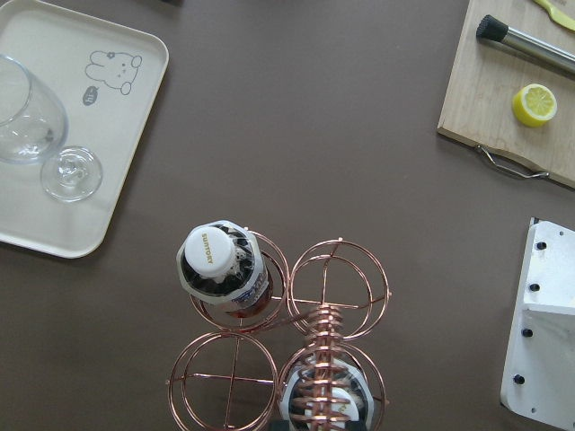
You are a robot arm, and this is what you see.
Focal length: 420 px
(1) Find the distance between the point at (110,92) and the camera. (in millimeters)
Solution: Roughly 537 mm.
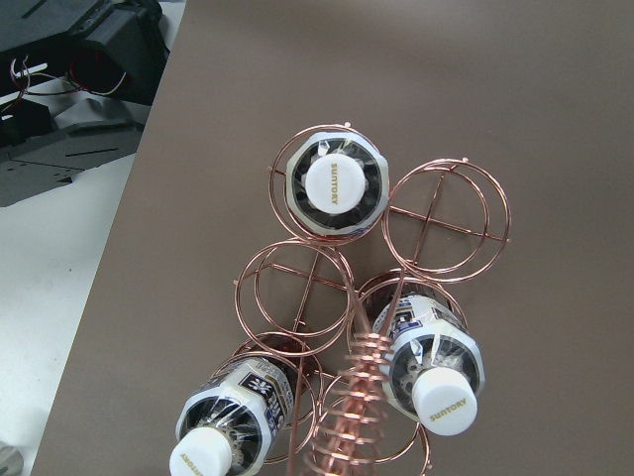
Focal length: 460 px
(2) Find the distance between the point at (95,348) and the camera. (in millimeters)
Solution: Roughly 476 mm.
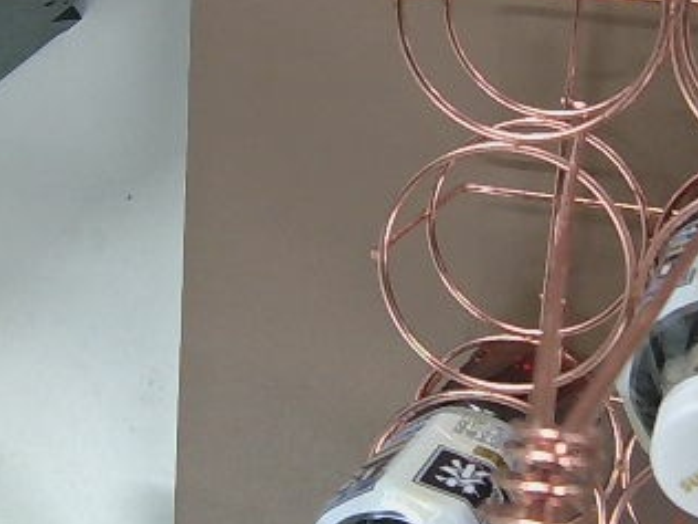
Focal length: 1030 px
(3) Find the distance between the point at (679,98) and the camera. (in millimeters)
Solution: Roughly 422 mm.
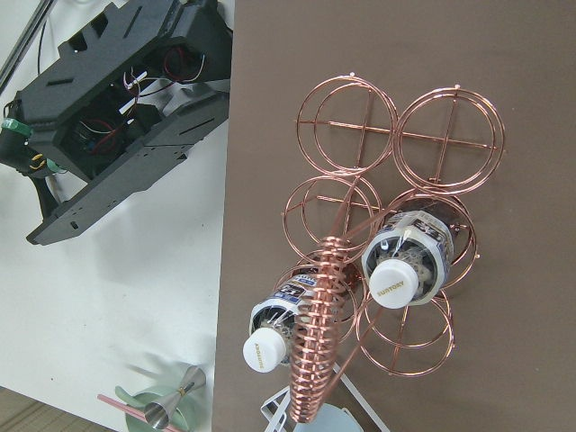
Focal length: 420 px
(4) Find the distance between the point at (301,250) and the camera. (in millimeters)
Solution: Roughly 522 mm.
